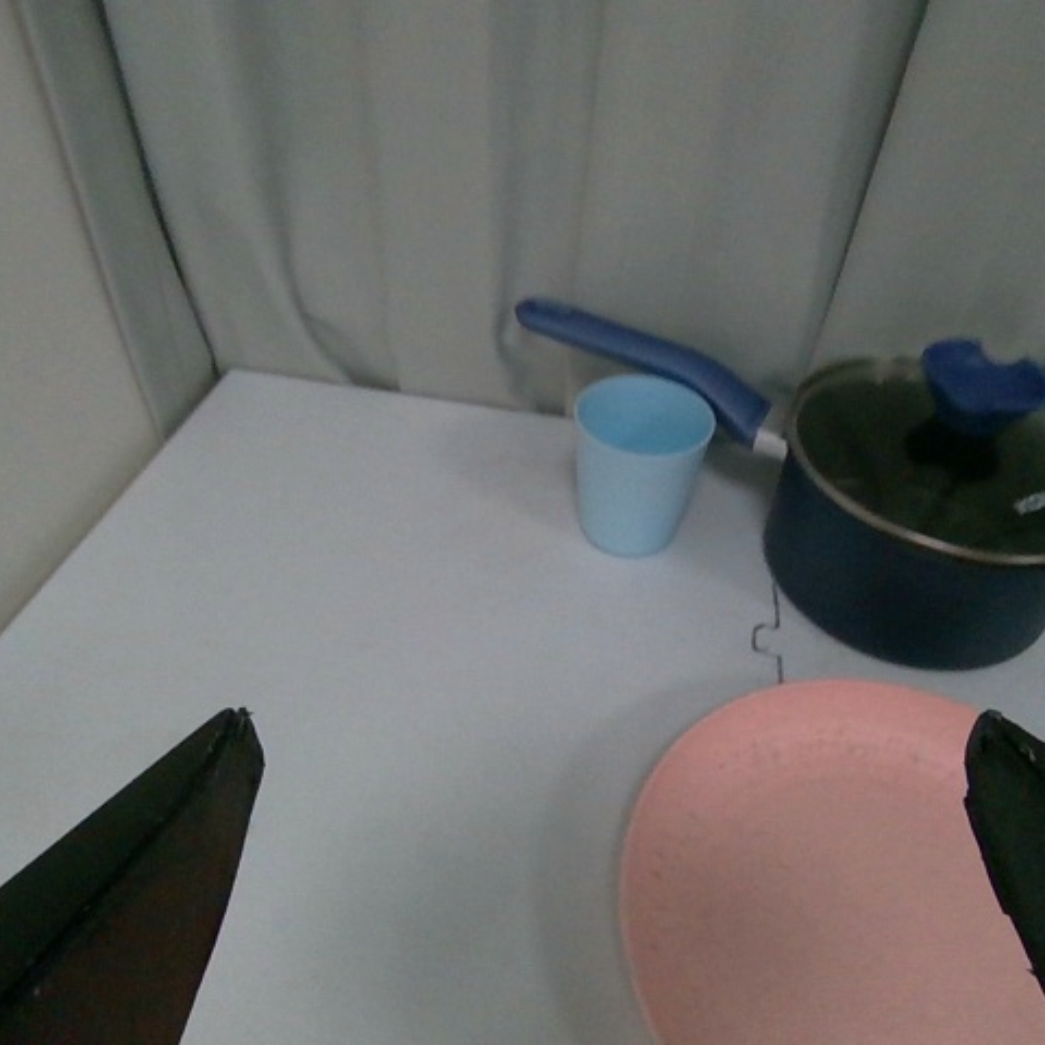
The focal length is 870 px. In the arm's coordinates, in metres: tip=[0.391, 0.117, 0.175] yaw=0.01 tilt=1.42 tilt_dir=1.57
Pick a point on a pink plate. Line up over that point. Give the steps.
Pink plate: pixel (832, 861)
Going straight down, the gripper lands: below the picture
Gap right in the picture: about 0.142 m
Gap up in the picture: about 0.135 m
Picture right, in the arm's axes = (cos(yaw), sin(yaw)) = (cos(0.01), sin(0.01)) = (1.000, 0.010)
Picture up, in the arm's axes = (-sin(yaw), cos(yaw)) = (-0.010, 1.000)
Move = gap right * picture right + gap up * picture up = 0.142 * (1.000, 0.010) + 0.135 * (-0.010, 1.000) = (0.141, 0.136) m
Target = tip + move = (0.391, 0.117) + (0.141, 0.136) = (0.532, 0.253) m
Length of the move = sqrt(0.141^2 + 0.136^2) = 0.196 m
Already lined up (within 0.02 m)? 0.196 >= 0.02, so no
